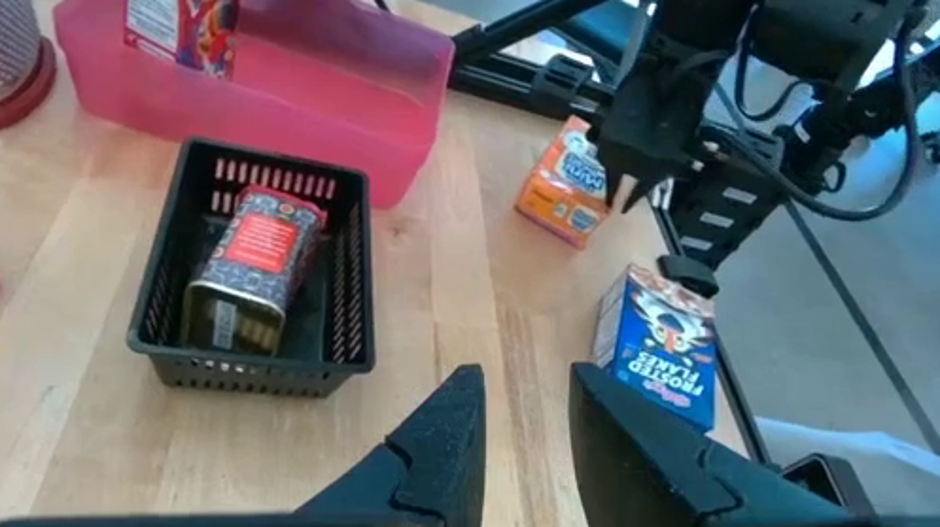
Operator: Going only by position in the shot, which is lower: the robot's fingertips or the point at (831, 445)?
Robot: the point at (831, 445)
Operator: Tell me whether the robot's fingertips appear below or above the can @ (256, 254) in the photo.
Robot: below
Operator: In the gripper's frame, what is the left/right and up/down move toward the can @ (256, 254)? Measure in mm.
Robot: 115 millimetres left and 37 millimetres down
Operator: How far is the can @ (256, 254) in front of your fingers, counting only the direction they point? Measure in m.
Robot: 0.193 metres
